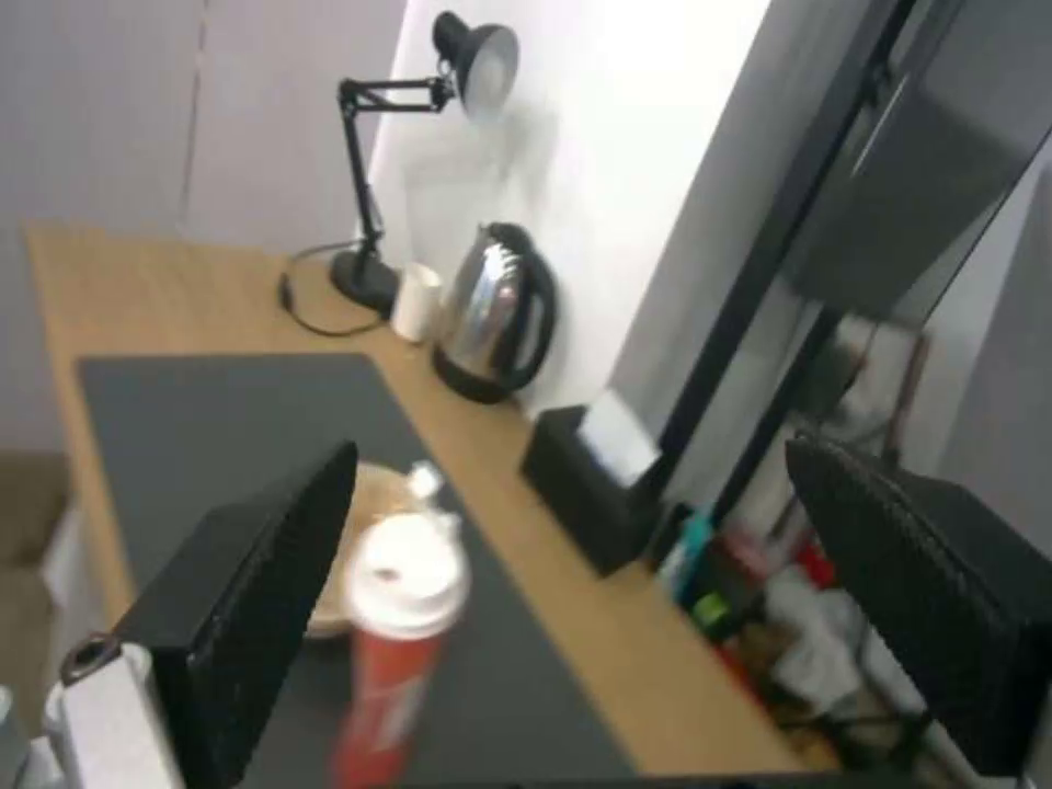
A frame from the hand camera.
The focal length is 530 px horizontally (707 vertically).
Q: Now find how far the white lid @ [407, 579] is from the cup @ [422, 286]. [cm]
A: 66.3 cm
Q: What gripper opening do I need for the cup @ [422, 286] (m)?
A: 0.077 m
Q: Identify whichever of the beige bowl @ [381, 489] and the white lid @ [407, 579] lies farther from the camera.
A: The beige bowl
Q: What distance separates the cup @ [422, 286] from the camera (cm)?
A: 97.8 cm
